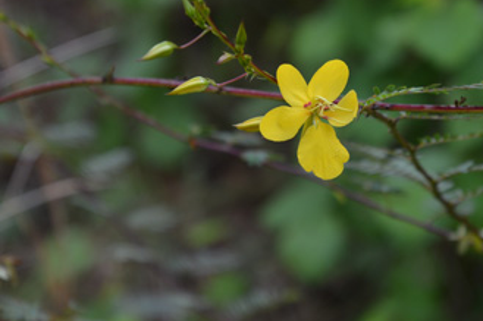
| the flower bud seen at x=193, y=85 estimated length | 1.3 cm |
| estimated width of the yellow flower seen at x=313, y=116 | 3.0 cm |
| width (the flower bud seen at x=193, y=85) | 0.4 cm |
